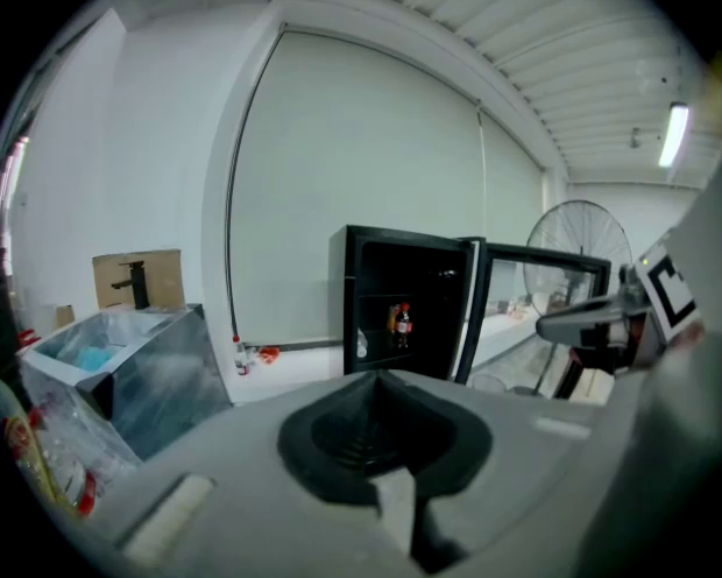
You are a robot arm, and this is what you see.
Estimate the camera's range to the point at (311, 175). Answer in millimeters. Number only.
785
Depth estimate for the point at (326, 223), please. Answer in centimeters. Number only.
87.4
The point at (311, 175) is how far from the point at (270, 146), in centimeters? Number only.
26.4
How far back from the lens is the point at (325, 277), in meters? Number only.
0.946
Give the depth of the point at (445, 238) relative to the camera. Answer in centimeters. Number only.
45.0
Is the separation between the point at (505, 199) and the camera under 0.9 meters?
No.
